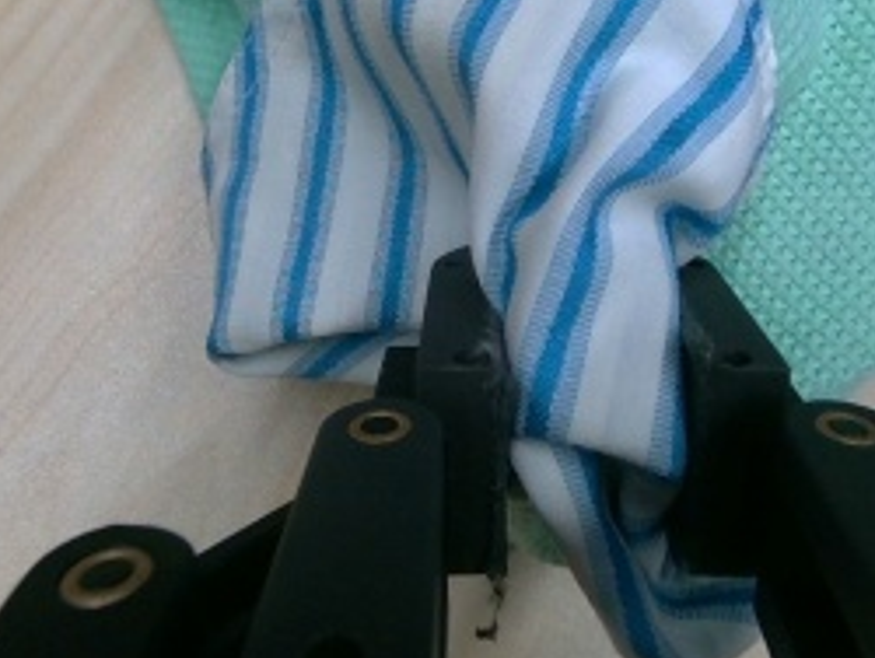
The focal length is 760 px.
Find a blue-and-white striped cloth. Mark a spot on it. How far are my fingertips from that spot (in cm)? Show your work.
Where the fingertips would meet: pixel (569, 302), depth ≈ 11.2 cm
Blue-and-white striped cloth: pixel (498, 92), depth ≈ 8.3 cm
Ahead = object depth − fingertip depth = 8.3 − 11.2 = -2.9 cm
Right of the fingertips ≈ -1.1 cm
Down from the fingertips ≈ -2.5 cm
Straight-line distance = √(ahead² + right² + down²) = √((-2.9)² + (-1.1)² + (-2.5)²) = 4.0 cm
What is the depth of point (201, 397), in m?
0.134
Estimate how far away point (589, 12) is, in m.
0.082
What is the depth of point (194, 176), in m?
0.143
